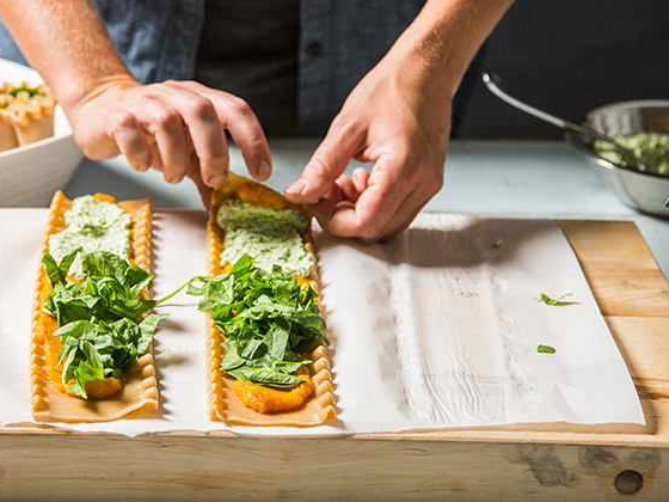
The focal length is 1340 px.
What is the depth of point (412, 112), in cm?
82.6
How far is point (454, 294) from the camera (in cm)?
78.2
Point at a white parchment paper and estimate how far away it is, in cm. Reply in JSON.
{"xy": [376, 316], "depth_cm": 76.0}
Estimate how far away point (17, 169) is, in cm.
86.8
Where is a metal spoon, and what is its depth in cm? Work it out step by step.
Pixel: (560, 121)
Edges: (484, 83), (649, 169)
Size in pixels = sqrt((649 - 484)^2 + (169 - 83)^2) = 186 px
Actual size: about 13.1 cm
Depth = focal length * actual size / size in pixels = 1340 * 13.1 / 186 = 94.4 cm
